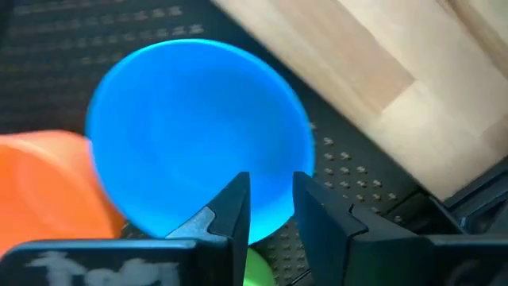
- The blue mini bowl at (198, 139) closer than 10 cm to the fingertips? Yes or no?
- yes
